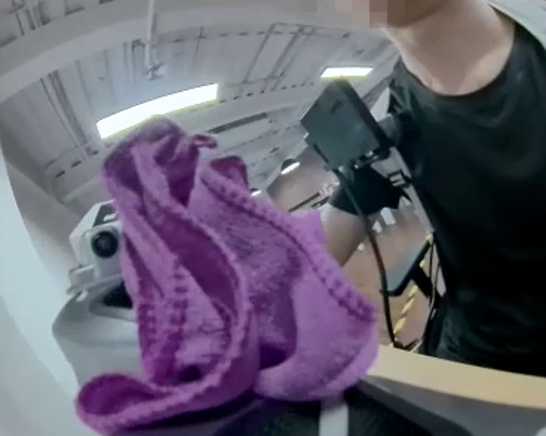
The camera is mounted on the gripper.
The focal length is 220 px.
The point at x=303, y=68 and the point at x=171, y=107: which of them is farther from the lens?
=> The point at x=303, y=68 is more distant.
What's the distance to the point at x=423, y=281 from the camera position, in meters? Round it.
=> It's 0.6 m away.
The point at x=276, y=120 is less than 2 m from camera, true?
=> no
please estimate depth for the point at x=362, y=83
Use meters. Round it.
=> I'd say 3.8 m.
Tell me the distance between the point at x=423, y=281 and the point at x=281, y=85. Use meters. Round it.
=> That's roughly 3.9 m.
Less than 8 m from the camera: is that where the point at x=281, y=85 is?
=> yes
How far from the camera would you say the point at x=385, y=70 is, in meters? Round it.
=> Approximately 3.9 m.
